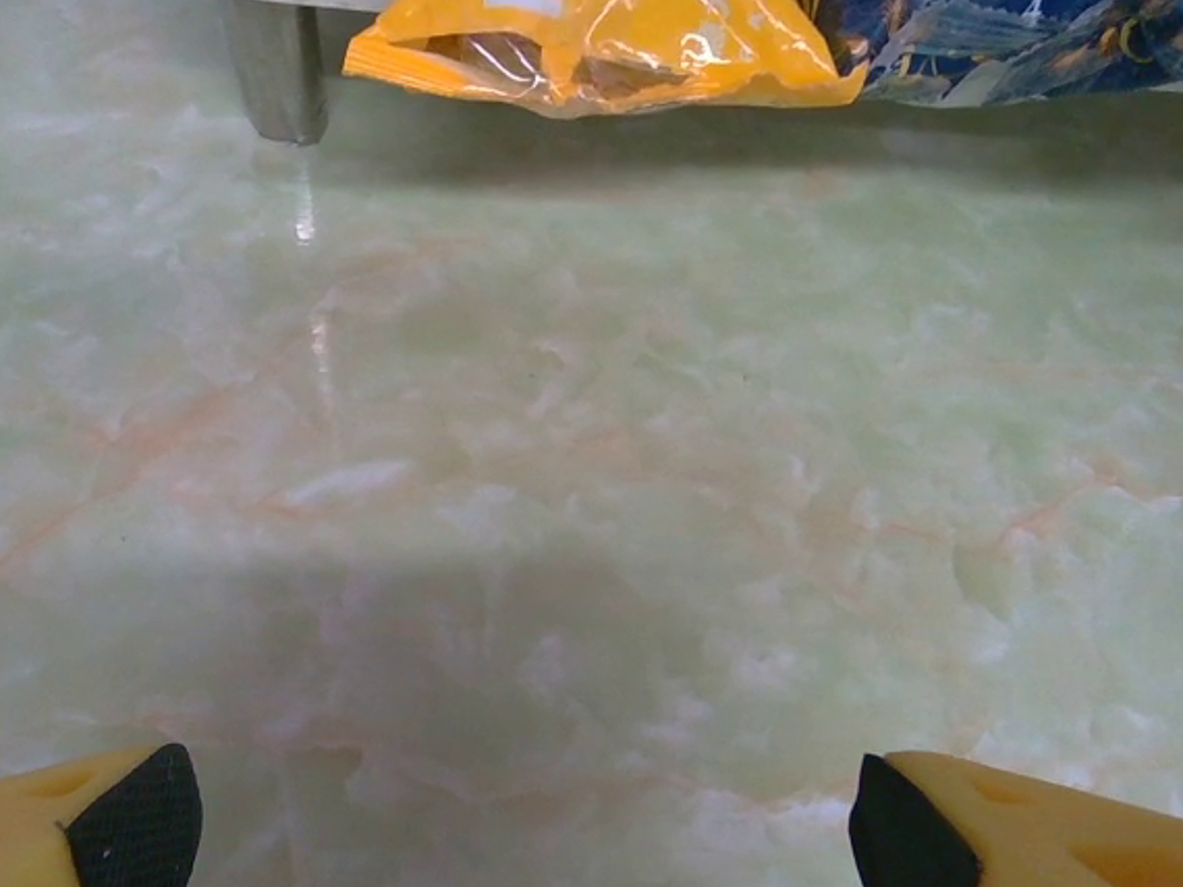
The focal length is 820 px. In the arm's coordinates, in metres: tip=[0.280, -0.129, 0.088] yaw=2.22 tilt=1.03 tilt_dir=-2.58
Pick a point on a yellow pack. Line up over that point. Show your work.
Yellow pack: pixel (557, 50)
Going straight down, the gripper lands at: (477, 820)
Gap right in the picture ≈ 0.002 m
Gap up in the picture ≈ 0.112 m
Picture right, in the arm's axes = (cos(yaw), sin(yaw)) = (cos(2.22), sin(2.22)) = (-0.605, 0.797)
Picture up, in the arm's axes = (-sin(yaw), cos(yaw)) = (-0.797, -0.605)
Move = gap right × picture right + gap up × picture up = 0.002 × (-0.605, 0.797) + 0.112 × (-0.797, -0.605) = (-0.090, -0.066) m
New position = tip + move = (0.280, -0.129) + (-0.090, -0.066) = (0.190, -0.195) m
Distance to move = √((-0.090)² + (-0.066)²) = 0.112 m
Lined up to begin with (within 0.02 m)? 0.112 ≥ 0.02, so no
